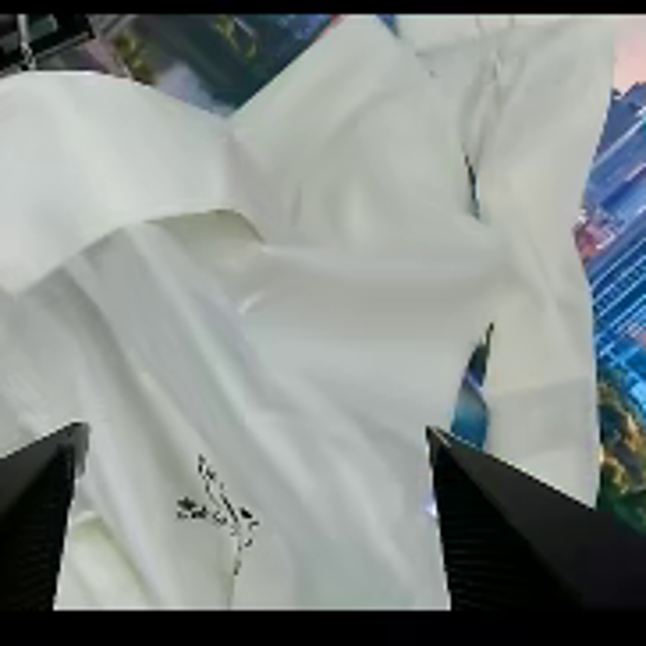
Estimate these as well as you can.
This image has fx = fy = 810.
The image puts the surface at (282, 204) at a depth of 54.6 centimetres.
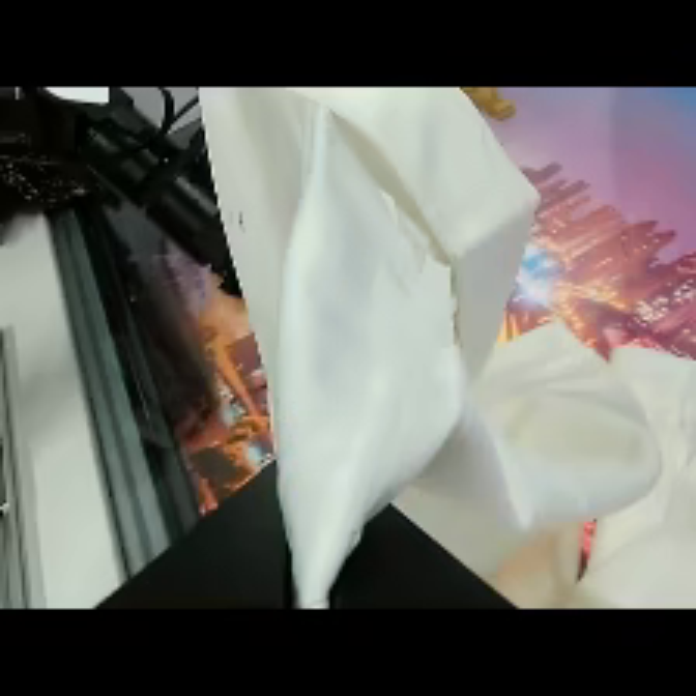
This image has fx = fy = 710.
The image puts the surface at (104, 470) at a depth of 65.4 centimetres.
